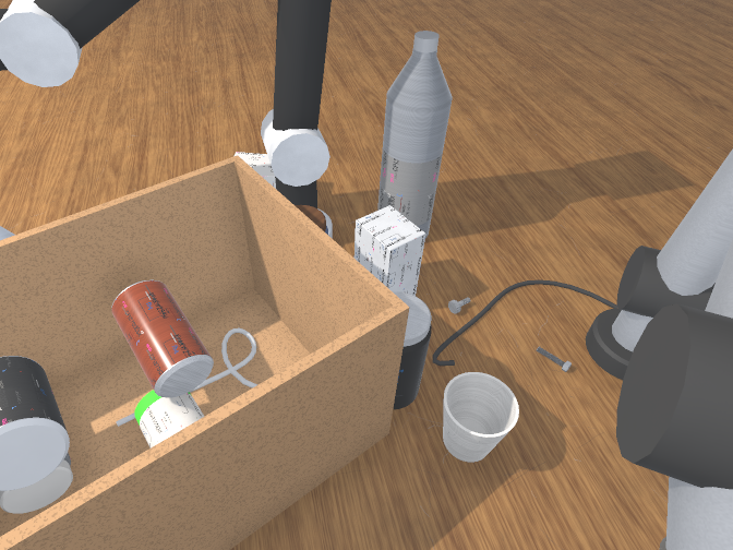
Work out whether the can at pixel 161,338 or the box at pixel 389,249 is the more distant one.
[1] the box
[2] the can
[1] the box
Range to the spot at 367,124?
[1] 1095 millimetres
[2] 1570 millimetres
[1] 1095 millimetres
Tell me how far into the scene the spot at 509,88 sits, measured from the camera.
[1] 5717 millimetres
[2] 2670 millimetres
[3] 12243 millimetres
[4] 1247 millimetres
[4] 1247 millimetres
quick q: the spot at 644,445 farther from cam than the spot at 122,356?
[1] No
[2] Yes
[1] No
How far away from the viewer does the spot at 494,193 sit?
[1] 434 millimetres
[2] 927 millimetres
[2] 927 millimetres
Please report the distance between the lens and the spot at 190,252.
[1] 871 millimetres
[2] 606 millimetres
[3] 1252 millimetres
[2] 606 millimetres
the depth at the spot at 225,394?
[1] 597 millimetres
[2] 272 millimetres
[1] 597 millimetres
